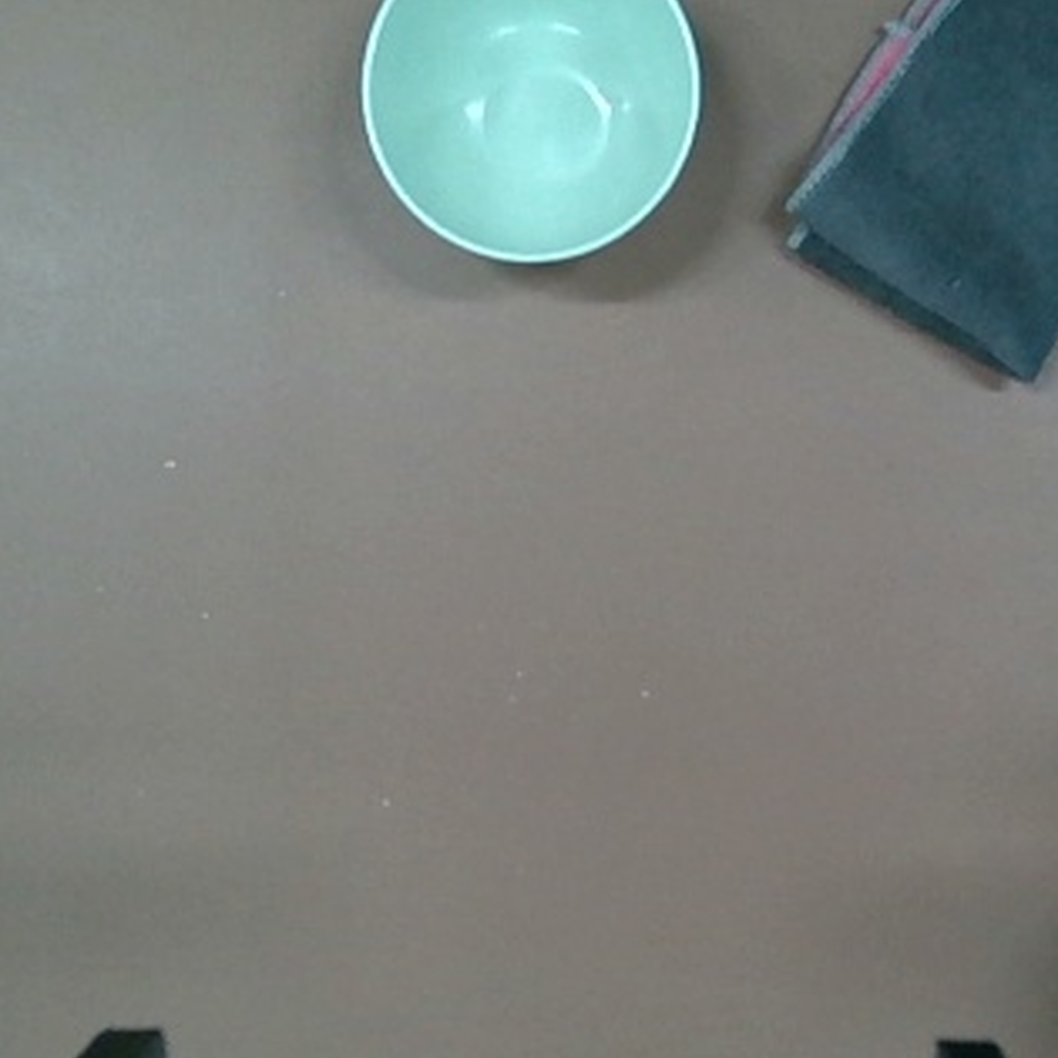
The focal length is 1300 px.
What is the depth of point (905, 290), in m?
0.503
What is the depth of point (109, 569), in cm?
53.8
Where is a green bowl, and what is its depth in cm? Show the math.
Position in the image: (529, 68)
Edge pixels: (364, 87), (696, 87)
Apparent span = 696 − 364 = 332 px
True span ≈ 12.0 cm
Distance from the camera = focal length × true span ÷ apparent span = 1300 × 12.0 ÷ 332 = 47.0 cm
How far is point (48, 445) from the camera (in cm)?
53.2
